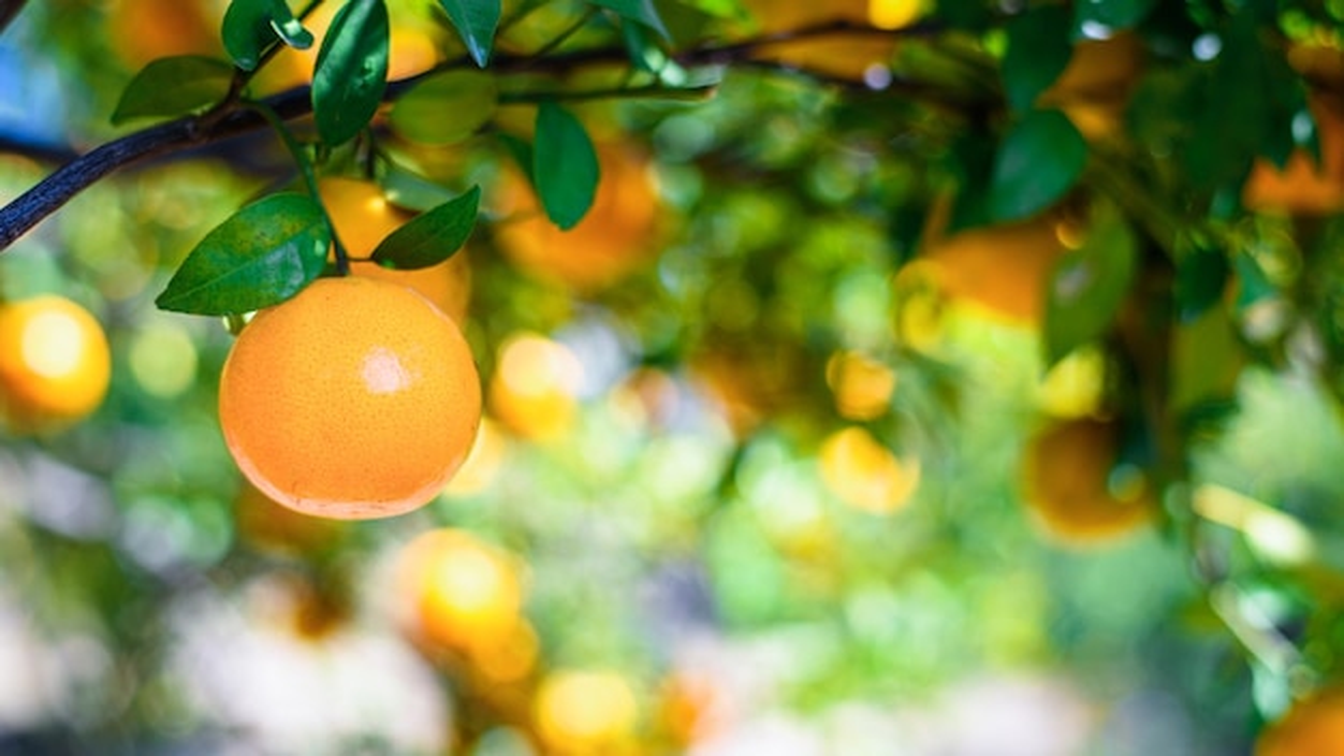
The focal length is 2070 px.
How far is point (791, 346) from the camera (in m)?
1.204
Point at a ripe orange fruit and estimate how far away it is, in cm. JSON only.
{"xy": [351, 400], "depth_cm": 52.9}
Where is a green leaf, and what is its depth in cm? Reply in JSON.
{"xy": [252, 258], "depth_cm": 52.0}
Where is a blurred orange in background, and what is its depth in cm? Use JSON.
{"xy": [595, 233], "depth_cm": 94.2}
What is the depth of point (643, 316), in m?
1.311
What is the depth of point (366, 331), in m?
0.530
